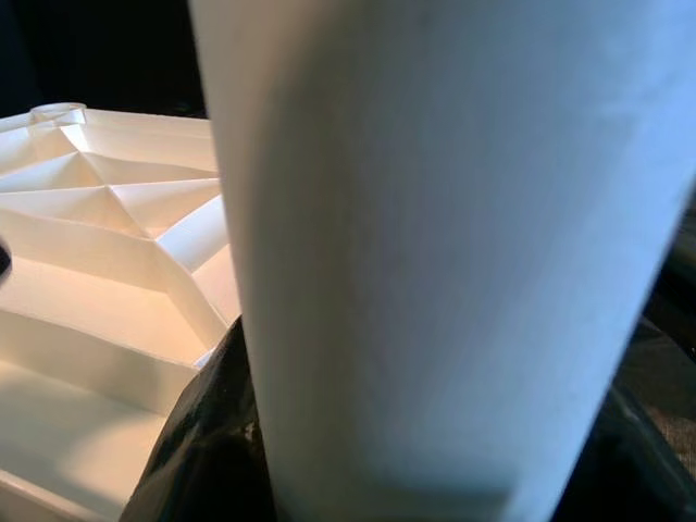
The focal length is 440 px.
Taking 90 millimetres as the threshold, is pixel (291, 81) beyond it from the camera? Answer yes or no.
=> no
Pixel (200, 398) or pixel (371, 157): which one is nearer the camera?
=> pixel (371, 157)
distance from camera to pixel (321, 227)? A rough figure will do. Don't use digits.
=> forty-eight millimetres
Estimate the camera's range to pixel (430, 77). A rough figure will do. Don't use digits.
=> thirty-nine millimetres
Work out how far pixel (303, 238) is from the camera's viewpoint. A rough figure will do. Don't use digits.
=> forty-nine millimetres
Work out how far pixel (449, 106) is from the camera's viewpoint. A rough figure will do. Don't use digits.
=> forty millimetres
